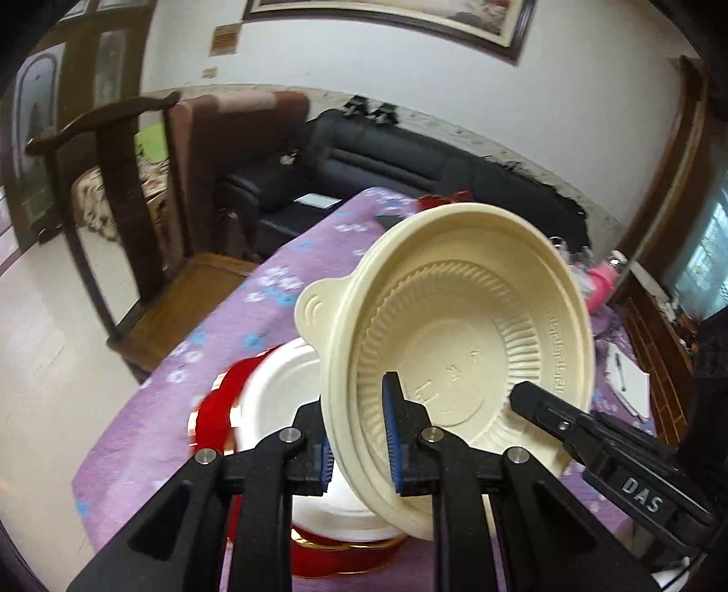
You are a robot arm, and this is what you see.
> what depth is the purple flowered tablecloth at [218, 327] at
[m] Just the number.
0.287
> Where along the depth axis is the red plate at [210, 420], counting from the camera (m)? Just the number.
0.182
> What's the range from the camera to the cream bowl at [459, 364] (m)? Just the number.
0.146
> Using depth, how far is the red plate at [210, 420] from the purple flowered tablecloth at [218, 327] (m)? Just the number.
0.132
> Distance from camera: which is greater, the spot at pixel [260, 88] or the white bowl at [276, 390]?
spot at pixel [260, 88]
